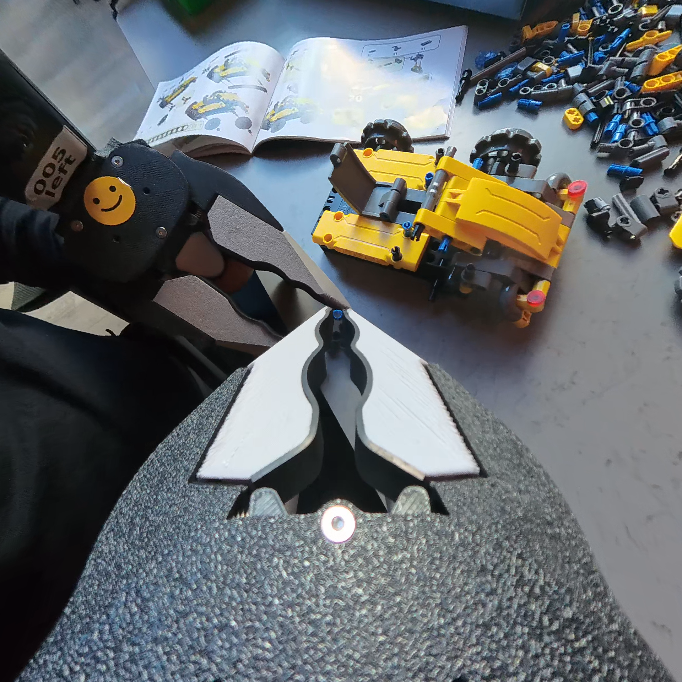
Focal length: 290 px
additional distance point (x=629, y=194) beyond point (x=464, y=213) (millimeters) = 29
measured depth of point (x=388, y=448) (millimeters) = 70
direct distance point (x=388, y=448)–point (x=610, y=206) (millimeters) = 207
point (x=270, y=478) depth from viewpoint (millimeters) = 64
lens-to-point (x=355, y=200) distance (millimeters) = 175
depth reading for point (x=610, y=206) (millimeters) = 169
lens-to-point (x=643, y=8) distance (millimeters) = 200
